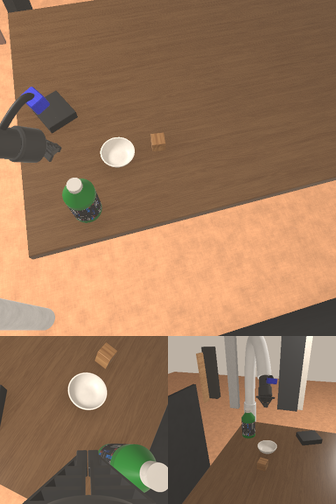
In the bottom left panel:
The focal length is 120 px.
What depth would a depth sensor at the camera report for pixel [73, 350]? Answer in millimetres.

309

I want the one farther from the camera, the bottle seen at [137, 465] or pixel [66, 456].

pixel [66, 456]

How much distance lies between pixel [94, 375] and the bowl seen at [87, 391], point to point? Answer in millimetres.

40

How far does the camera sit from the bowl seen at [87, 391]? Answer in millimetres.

290

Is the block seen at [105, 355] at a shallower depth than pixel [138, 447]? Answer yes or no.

no

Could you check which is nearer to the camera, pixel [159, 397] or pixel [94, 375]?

pixel [94, 375]

